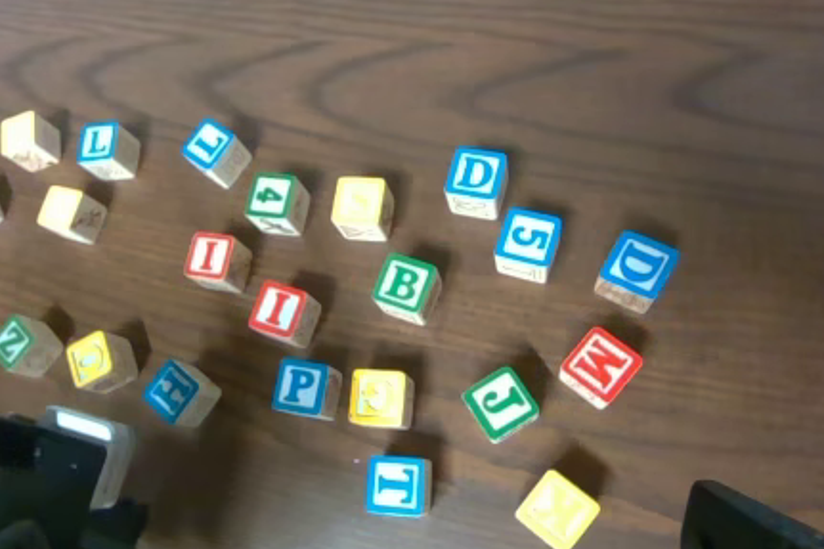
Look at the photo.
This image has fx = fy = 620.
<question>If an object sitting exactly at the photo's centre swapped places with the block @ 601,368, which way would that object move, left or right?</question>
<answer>right</answer>
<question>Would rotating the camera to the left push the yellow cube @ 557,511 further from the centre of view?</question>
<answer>yes</answer>
